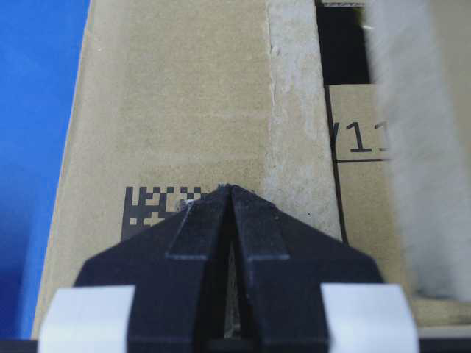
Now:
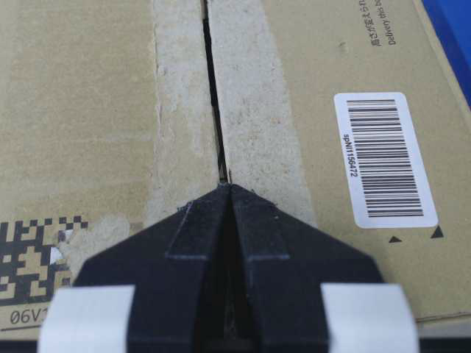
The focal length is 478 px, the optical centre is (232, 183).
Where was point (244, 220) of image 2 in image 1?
on the gripper
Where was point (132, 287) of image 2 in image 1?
on the gripper
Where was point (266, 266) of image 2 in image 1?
on the gripper
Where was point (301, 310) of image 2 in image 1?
on the gripper
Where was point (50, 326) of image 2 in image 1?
on the gripper
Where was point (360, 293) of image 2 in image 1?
on the gripper
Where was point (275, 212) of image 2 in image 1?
on the gripper
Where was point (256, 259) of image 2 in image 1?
on the gripper
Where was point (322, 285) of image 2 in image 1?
on the gripper
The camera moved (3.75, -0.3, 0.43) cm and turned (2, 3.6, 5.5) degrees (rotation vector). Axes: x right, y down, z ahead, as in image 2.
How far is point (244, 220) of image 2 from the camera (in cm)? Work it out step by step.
Match in image 1: it moves with the camera, so can't triangulate
Depth ≈ 11.4 cm
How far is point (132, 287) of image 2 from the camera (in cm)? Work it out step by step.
Match in image 1: it moves with the camera, so can't triangulate
Depth ≈ 8.5 cm
